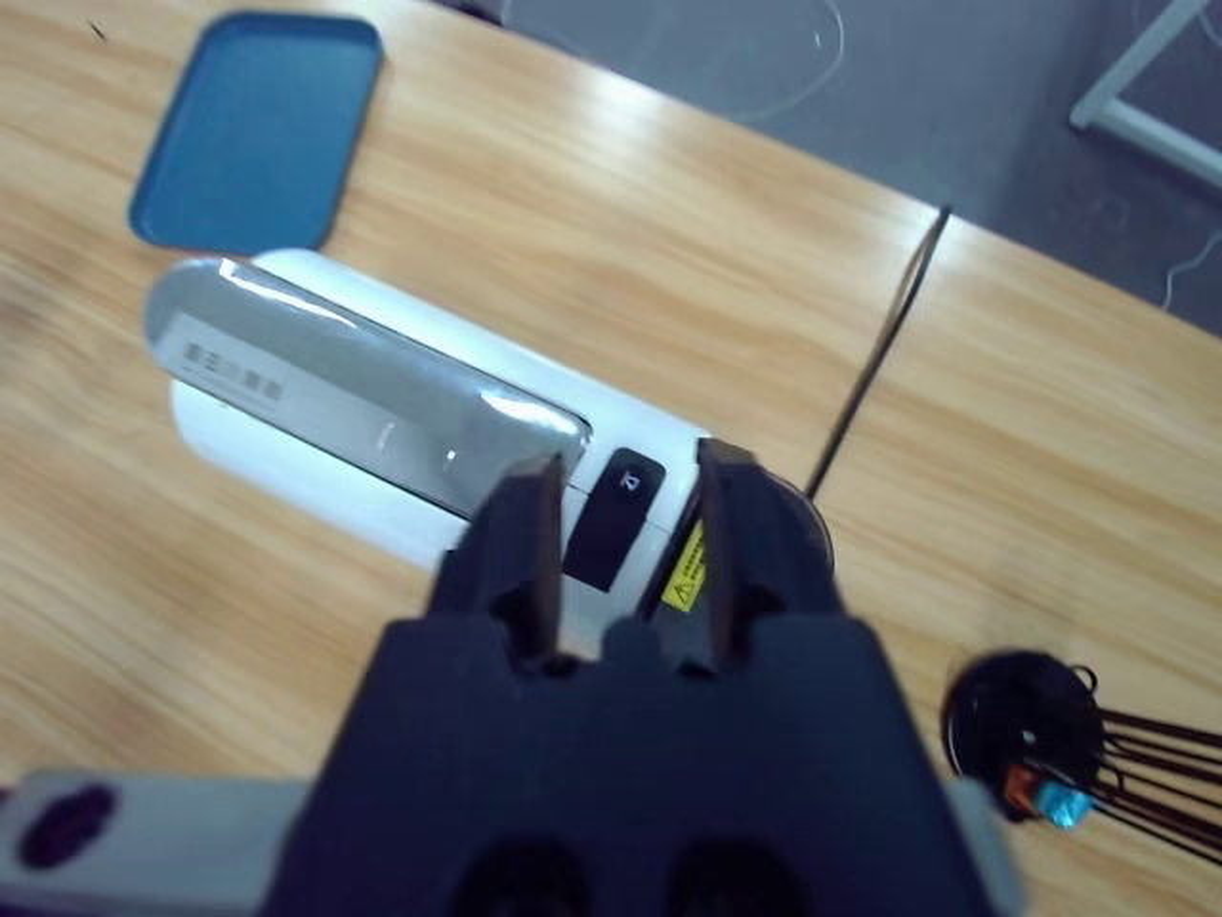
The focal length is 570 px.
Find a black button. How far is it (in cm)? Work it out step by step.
Pixel: (631, 482)
Edge pixels: (582, 581), (641, 455)
Size in the image = sqrt((641 - 582)^2 + (581 - 455)^2) = 139 px
True size ≈ 4.8 cm
Depth = focal length * true size / size in the image = 570 * 4.8 / 139 = 19.7 cm
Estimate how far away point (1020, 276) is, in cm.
44.9
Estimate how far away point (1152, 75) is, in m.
1.388
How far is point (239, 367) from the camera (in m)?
0.201
